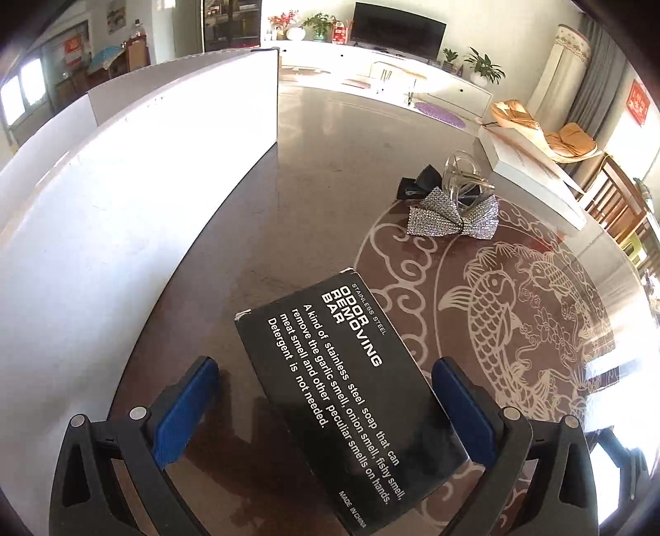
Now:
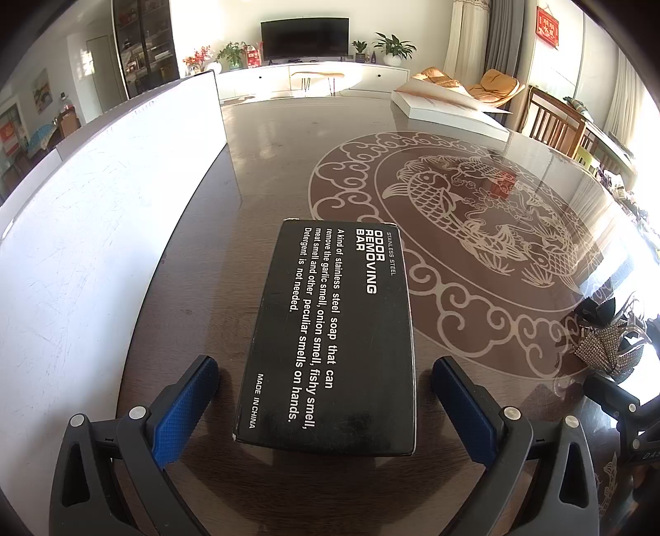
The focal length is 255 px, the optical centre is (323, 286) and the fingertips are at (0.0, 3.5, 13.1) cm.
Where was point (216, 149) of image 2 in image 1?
[263, 148]
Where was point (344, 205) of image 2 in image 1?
[390, 310]
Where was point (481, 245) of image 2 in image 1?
[514, 401]
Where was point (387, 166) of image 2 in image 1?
[458, 251]
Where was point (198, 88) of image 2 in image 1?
[256, 67]
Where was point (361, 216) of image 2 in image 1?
[405, 336]
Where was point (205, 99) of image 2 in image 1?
[262, 82]
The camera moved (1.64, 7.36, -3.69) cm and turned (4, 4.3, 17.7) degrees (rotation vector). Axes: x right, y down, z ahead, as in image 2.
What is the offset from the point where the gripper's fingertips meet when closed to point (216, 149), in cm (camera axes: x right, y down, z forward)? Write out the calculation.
Match in image 1: (263, 148)
Lens distortion: too large to triangulate
Depth by eye ≈ 23.7 cm
Right of the camera ≈ -12.0 cm
Down from the camera ≈ -15.4 cm
From the fingertips = (right, down, depth) − fingertips = (-12.0, -15.4, 23.7) − (0.0, 3.5, 13.1) = (-12.0, -18.9, 10.6) cm
Would the fingertips close on that exact spot? no
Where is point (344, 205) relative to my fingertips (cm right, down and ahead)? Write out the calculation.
Match in image 1: (390, 310)
Lens distortion: small
Corrected for the turn = (390, 310) rotated by (-4, -4.3, -17.7) degrees = (377, 309)
Disparity in y = 309 − 205 = 104 px
Pixels from centre = 309 − 286 = 23 px
Depth = (focal length × move down − pixels from centre × move ahead) ÷ disparity = (255 × 7.36 − 23 × (-3.69)) ÷ 104 = (1876.8 − (-84.87)) ÷ 104 = 1961.67 ÷ 104 = 18.9 cm
Right of the camera ≈ 1.6 cm
Down from the camera ≈ -6.2 cm
From the fingertips = (right, down, depth) − fingertips = (1.6, -6.2, 18.9) − (0.0, 3.5, 13.1) = (1.6, -9.7, 5.8) cm
Would the fingertips close on that exact spot? no
